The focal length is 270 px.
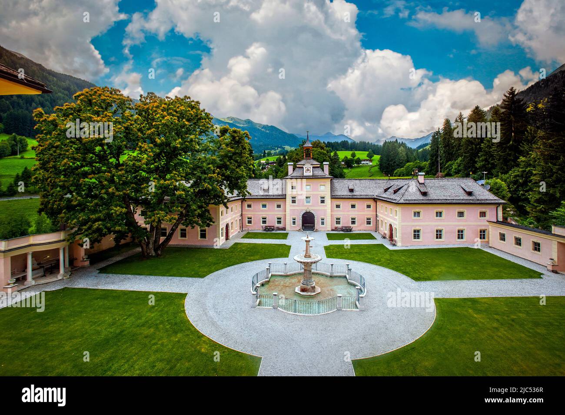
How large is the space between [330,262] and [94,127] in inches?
938

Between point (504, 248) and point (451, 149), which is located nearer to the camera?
point (504, 248)

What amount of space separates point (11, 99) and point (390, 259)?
10029 cm

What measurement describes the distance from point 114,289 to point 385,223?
32.8m

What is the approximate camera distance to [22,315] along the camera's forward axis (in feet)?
53.5

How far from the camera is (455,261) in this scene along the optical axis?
1056 inches

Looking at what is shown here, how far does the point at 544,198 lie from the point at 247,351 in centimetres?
4297

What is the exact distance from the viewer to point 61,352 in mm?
12766

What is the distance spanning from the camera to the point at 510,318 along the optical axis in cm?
1552

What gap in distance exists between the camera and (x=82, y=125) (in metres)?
22.4

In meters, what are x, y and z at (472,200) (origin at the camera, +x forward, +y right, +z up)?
(33.56, 23.39, 0.88)

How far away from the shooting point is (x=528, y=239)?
2622cm

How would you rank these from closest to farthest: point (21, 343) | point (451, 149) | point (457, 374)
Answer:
point (457, 374), point (21, 343), point (451, 149)

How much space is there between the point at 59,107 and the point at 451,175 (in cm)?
7441

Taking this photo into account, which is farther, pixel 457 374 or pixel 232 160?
pixel 232 160

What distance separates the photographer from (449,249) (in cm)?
3120

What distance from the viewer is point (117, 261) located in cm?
2770

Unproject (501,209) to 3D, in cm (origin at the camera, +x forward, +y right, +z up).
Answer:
(3362, 2703, -29)

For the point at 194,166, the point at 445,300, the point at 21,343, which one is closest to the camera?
the point at 21,343

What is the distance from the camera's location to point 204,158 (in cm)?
2791

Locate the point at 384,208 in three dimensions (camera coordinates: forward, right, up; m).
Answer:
(39.09, 14.67, -0.16)

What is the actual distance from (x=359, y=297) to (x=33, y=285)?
24.5 m

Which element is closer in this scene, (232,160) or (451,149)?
(232,160)
